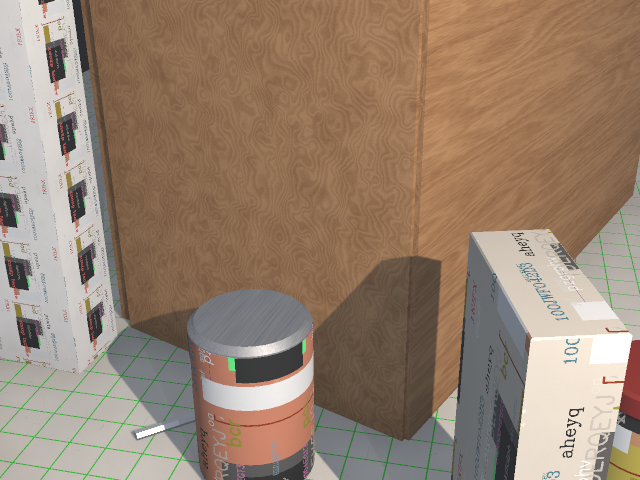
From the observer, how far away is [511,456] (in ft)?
1.147

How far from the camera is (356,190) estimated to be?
1.616 feet

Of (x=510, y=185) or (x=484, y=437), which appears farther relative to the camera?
(x=510, y=185)

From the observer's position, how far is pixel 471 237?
0.404 m

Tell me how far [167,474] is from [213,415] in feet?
0.243

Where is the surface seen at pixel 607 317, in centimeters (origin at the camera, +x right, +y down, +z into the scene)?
(11.6, 3.1, 33.1)

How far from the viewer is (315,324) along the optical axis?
554mm

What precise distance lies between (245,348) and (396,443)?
152 millimetres

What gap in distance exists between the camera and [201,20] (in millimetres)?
515

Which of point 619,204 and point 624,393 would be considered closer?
point 624,393

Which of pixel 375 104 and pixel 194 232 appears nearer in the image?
pixel 375 104

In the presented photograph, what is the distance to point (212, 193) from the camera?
1.858 ft

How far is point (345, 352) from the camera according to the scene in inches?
21.55

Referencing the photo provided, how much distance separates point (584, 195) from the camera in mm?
761

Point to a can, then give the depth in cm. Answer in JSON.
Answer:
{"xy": [253, 386], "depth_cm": 45.9}

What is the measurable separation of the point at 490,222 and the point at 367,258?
116 mm

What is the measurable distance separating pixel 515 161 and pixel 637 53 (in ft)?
0.972

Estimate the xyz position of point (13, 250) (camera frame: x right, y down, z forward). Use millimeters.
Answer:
(-221, 8, 589)
